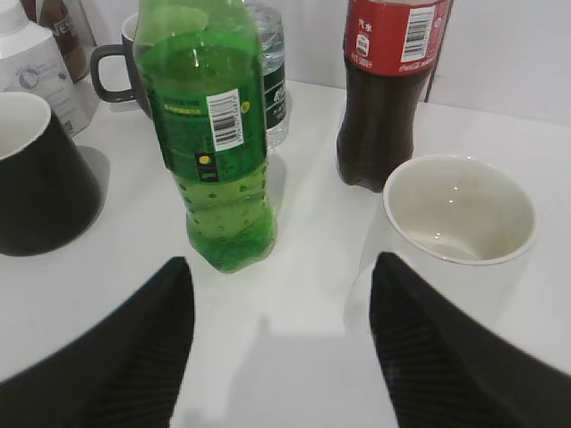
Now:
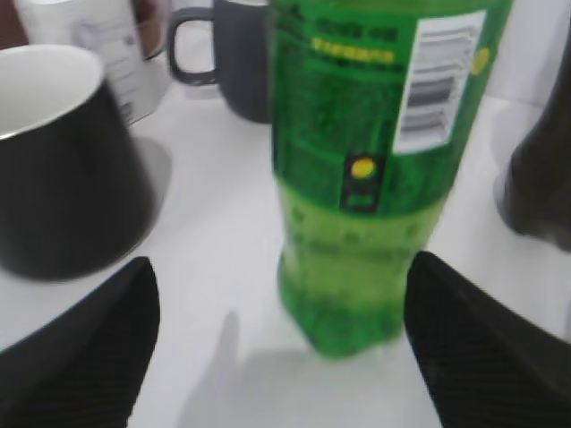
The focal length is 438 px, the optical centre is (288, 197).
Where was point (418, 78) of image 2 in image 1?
[215, 118]
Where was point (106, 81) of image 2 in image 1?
[52, 112]
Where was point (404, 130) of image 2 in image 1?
[217, 140]
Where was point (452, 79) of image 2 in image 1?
[233, 116]
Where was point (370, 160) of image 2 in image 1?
[206, 155]
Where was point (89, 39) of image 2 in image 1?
[31, 80]
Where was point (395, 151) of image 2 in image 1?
[217, 150]
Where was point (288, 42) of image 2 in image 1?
[154, 104]
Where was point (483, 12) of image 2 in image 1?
[236, 89]
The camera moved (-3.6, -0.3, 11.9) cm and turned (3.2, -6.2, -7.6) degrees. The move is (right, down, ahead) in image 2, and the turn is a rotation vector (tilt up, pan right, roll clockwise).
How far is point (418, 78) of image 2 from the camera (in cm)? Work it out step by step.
Same point in image 1: (215, 118)
Lens distortion: small
Corrected for the turn = (215, 118) rotated by (-3.2, 6.2, 7.6) degrees = (273, 138)
Parallax in x = 273 - 418 = -145 px
Pixels from centre = 273 - 288 = -15 px
Depth = (focal length * move right - pixels from centre * move ahead) / parallax = (438 * (-3.6) - (-15) * 11.9) / (-145) = (-1576.8 - (-178.5)) / (-145) = -1398.3 / (-145) = 9.6 cm
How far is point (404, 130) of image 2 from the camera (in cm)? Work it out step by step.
Same point in image 1: (217, 140)
Lens distortion: small
Corrected for the turn = (217, 140) rotated by (-3.2, 6.2, 7.6) degrees = (272, 160)
Parallax in x = 272 - 404 = -132 px
Pixels from centre = 272 - 288 = -16 px
Depth = (focal length * move right - pixels from centre * move ahead) / parallax = (438 * (-3.6) - (-16) * 11.9) / (-132) = (-1576.8 - (-190.4)) / (-132) = -1386.4 / (-132) = 10.5 cm
